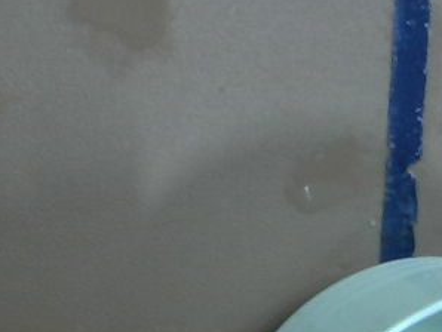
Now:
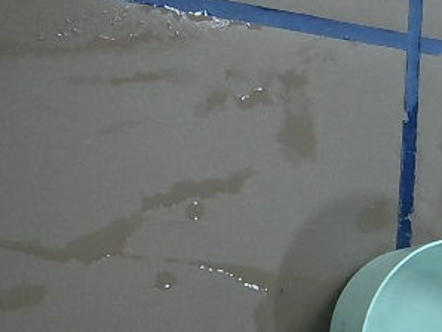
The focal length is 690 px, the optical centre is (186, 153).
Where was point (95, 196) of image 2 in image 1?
out of view
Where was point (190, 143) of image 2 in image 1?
out of view
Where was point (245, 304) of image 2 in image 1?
out of view
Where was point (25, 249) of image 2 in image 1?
out of view
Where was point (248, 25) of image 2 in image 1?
out of view
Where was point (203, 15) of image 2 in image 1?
out of view
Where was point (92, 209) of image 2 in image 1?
out of view
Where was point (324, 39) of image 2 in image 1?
out of view
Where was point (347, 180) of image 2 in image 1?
[258, 98]
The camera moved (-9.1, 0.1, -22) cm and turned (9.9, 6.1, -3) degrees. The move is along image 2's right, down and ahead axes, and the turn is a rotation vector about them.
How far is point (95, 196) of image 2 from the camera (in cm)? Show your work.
Same point in image 1: out of view, so can't triangulate
Depth ~ 33.3 cm
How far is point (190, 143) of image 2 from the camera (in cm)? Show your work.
Same point in image 1: out of view, so can't triangulate
Depth ~ 35.2 cm
